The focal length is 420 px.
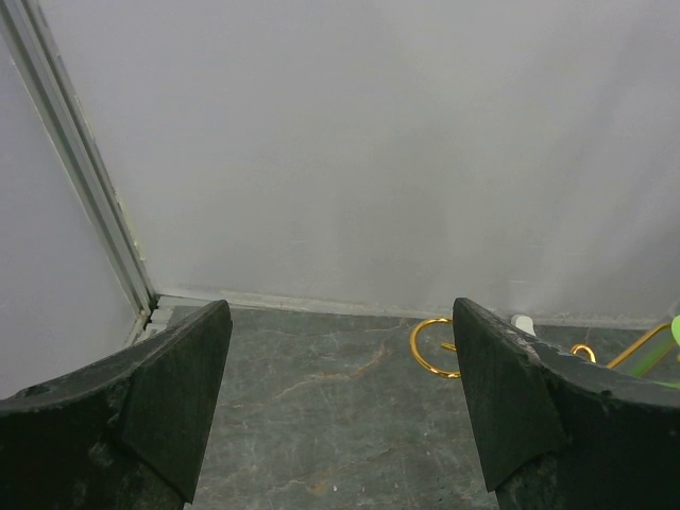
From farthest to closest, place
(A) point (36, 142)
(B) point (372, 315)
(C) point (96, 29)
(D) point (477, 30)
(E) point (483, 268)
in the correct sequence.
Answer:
(B) point (372, 315)
(E) point (483, 268)
(A) point (36, 142)
(C) point (96, 29)
(D) point (477, 30)

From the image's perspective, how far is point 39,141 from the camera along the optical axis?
0.468 meters

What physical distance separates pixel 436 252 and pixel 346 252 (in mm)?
129

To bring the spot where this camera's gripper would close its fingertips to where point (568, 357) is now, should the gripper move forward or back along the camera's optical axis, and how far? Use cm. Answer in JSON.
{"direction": "back", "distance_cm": 5.7}

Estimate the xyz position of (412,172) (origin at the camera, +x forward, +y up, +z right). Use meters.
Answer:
(0.511, 0.101, 0.081)

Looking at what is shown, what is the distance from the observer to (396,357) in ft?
2.037

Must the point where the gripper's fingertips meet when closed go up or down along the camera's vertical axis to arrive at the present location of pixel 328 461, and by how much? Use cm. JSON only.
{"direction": "down", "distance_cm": 23.6}

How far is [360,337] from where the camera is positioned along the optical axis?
2.119ft

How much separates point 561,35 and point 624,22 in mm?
55

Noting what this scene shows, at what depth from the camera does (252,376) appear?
0.591 meters

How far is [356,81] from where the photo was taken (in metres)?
0.444

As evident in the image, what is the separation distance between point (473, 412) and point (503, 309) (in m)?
0.581

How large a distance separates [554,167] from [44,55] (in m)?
0.582

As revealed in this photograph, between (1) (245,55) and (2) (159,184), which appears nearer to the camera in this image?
(1) (245,55)

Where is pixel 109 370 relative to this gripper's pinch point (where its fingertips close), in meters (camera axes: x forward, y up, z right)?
(-0.063, -0.005, -0.047)

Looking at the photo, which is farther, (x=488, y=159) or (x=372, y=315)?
(x=372, y=315)

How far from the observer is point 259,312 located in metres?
0.677

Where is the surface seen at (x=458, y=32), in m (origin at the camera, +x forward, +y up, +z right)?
(0.403, 0.218, 0.110)

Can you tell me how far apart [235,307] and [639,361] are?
54.7 cm

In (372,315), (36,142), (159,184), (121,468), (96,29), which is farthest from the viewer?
(372,315)

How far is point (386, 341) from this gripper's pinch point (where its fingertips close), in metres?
0.510

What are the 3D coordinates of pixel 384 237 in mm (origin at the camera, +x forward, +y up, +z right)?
(584, 24, 53)

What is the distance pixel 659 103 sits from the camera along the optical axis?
0.434 m

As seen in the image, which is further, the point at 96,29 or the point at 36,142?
the point at 36,142

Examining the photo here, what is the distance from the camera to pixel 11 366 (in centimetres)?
44.8

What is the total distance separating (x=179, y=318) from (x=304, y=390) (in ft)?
0.803

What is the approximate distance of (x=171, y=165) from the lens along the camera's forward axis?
539 mm
